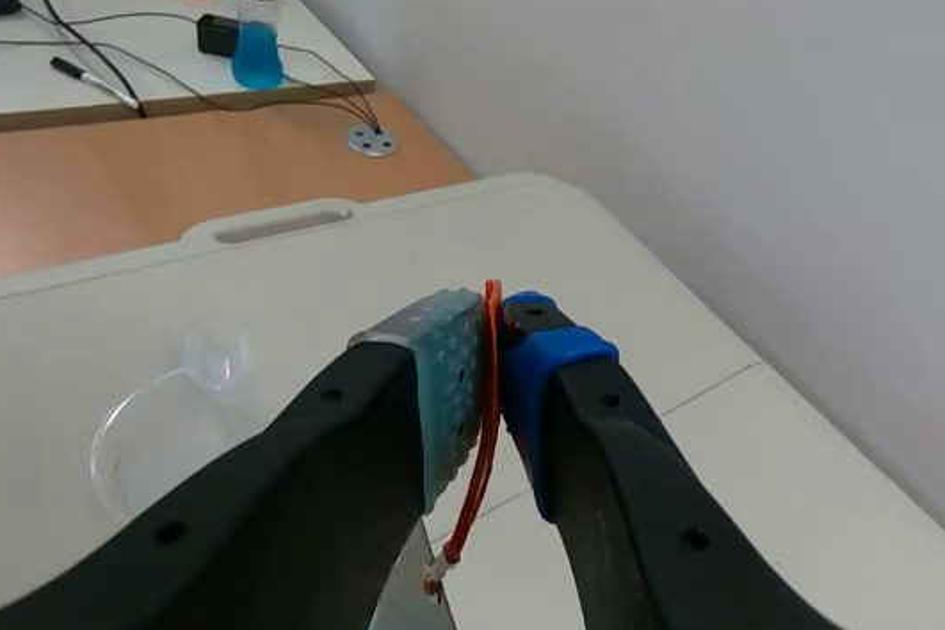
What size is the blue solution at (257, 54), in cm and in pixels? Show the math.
Actual size ~ 9.1 cm
Opposite edges: (257, 22), (257, 89)
Apparent size = 89 - 22 = 67 px
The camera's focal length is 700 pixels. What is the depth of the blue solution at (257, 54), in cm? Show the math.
Distance from the camera = focal length * actual size / apparent size = 700 * 9.1 / 67 = 95.1 cm
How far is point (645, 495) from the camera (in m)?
0.072
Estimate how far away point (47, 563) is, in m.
0.318
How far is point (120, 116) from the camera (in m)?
0.876
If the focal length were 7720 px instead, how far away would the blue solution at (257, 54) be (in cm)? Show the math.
Distance from the camera = focal length * actual size / apparent size = 7720 * 9.1 / 67 = 1048.5 cm
